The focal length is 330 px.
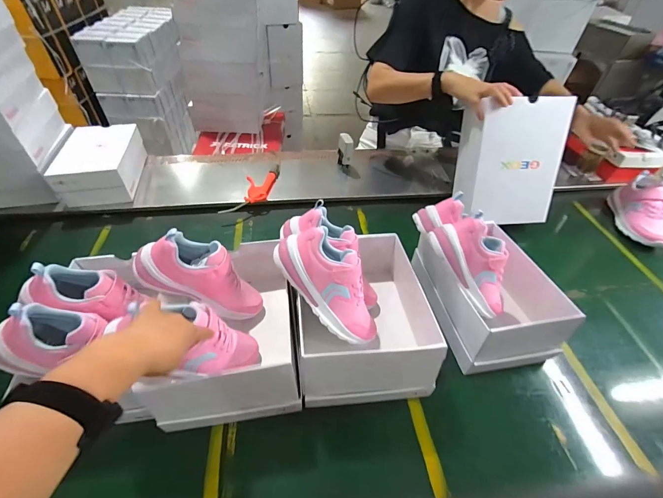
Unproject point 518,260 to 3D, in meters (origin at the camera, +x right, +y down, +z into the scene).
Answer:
(0.416, 0.026, 0.731)

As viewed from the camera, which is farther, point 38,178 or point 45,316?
point 38,178

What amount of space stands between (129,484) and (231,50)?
56.23 inches

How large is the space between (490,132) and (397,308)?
1.601ft

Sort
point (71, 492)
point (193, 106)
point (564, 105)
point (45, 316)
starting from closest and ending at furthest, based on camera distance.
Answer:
point (71, 492) → point (45, 316) → point (564, 105) → point (193, 106)

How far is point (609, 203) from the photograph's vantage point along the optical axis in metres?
1.104

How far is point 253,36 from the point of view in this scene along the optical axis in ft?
4.270

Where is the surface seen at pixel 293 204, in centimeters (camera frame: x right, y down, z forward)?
(-11.2, -12.8, 95.1)

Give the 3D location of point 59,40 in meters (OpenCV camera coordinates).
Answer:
(-1.451, -1.110, 1.740)

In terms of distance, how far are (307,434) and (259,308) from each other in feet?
0.828

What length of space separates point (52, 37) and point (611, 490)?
2.671m

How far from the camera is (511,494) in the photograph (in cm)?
50.8

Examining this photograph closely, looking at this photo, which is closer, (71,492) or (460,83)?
(71,492)

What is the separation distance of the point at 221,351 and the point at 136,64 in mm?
1965

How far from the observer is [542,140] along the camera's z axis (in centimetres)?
85.7

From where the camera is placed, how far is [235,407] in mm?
535

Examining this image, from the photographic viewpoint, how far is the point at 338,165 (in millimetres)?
1095

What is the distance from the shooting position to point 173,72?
6.746ft

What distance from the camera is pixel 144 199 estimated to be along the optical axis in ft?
3.207

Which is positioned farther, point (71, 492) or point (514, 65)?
point (514, 65)

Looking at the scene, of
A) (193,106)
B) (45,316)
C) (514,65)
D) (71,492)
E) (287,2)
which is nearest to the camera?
(71,492)

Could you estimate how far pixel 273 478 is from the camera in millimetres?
507

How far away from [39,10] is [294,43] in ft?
4.124
